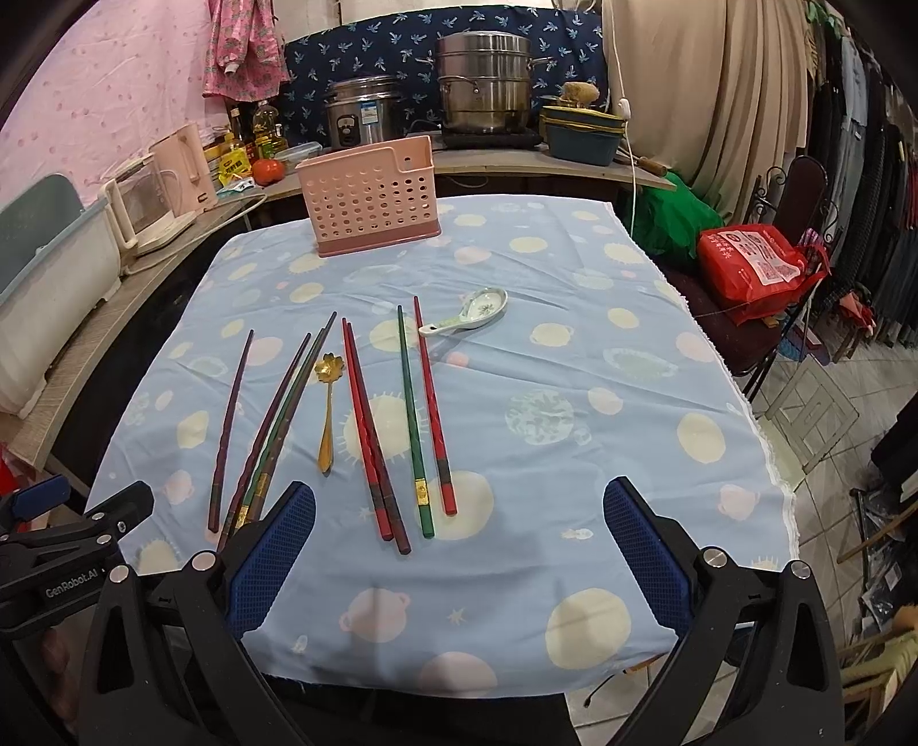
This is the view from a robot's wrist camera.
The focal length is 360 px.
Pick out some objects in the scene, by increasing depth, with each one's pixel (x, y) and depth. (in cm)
- red chopstick: [385, 531]; 20.4 cm
- green chopstick: [427, 528]; 20.6 cm
- dark brown chopstick: [230, 519]; 20.9 cm
- red chopstick: [214, 505]; 21.6 cm
- red chopstick: [389, 501]; 21.9 cm
- red chopstick: [446, 488]; 22.5 cm
- gold spoon: [330, 368]; 30.6 cm
- white ceramic spoon: [485, 305]; 35.7 cm
- pink plastic basket: [377, 195]; 42.1 cm
- red tomato: [265, 172]; 74.5 cm
- green plastic bag: [670, 224]; 81.4 cm

